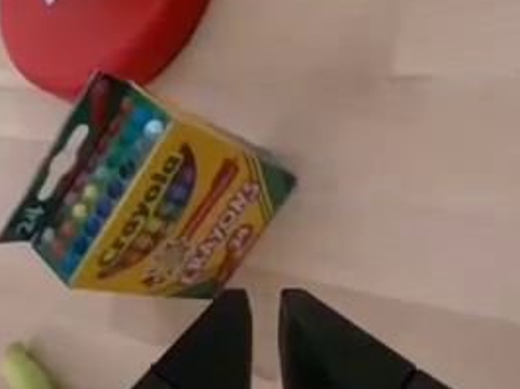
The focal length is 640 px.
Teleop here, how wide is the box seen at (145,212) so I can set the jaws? 7.2 centimeters
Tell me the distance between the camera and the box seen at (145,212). 22.8 centimeters
